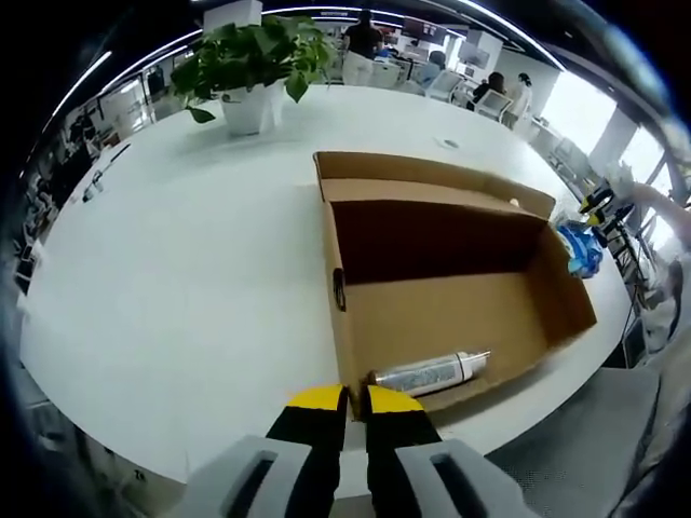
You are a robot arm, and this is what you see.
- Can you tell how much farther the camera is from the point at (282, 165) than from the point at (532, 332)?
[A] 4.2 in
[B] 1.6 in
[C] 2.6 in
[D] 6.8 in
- [A] 4.2 in
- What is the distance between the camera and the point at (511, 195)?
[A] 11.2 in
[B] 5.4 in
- [A] 11.2 in
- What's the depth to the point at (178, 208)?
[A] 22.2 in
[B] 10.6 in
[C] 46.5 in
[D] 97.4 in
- [B] 10.6 in
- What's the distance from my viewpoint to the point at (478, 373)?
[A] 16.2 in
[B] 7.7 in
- [B] 7.7 in
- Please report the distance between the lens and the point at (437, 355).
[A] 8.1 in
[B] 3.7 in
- [A] 8.1 in
